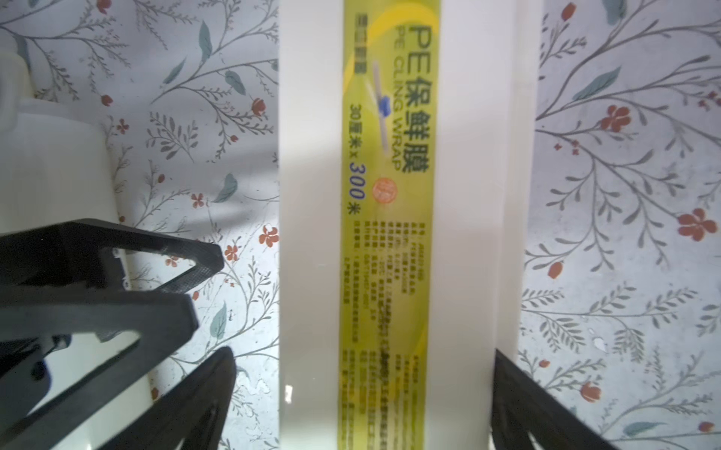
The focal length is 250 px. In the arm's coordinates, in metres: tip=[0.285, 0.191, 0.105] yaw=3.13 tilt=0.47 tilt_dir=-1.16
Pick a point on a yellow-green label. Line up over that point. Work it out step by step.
Yellow-green label: pixel (391, 30)
Where the gripper would land: (358, 364)
Gap right in the picture ≈ 0.011 m
Gap up in the picture ≈ 0.106 m
Picture right, in the arm's axes = (cos(yaw), sin(yaw)) = (cos(3.13), sin(3.13)) = (-1.000, 0.012)
Picture up, in the arm's axes = (-sin(yaw), cos(yaw)) = (-0.012, -1.000)
Move = gap right × picture right + gap up × picture up = 0.011 × (-1.000, 0.012) + 0.106 × (-0.012, -1.000) = (-0.012, -0.106) m
Target = tip + move = (0.285, 0.191) + (-0.012, -0.106) = (0.273, 0.085) m
Distance to move = √((-0.012)² + (-0.106)²) = 0.107 m
Already lined up (within 0.02 m)? 0.107 ≥ 0.02, so no
